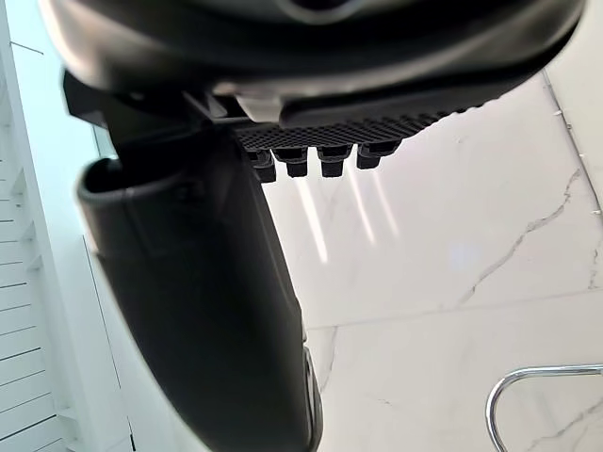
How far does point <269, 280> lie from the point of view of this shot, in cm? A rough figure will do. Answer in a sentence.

From the viewpoint of this photo, point <269, 280> is 6 cm away.

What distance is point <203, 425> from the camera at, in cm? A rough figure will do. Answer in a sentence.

Looking through the camera, point <203, 425> is about 6 cm away.

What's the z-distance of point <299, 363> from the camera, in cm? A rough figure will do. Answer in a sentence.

The distance between the lens and point <299, 363> is 7 cm.

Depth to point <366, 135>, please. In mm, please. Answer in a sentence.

In this image, the depth of point <366, 135> is roughly 83 mm.

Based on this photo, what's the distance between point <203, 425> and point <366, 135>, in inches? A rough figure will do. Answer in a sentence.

The Euclidean distance from point <203, 425> to point <366, 135> measures 3 in.

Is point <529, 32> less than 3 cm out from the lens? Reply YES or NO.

NO

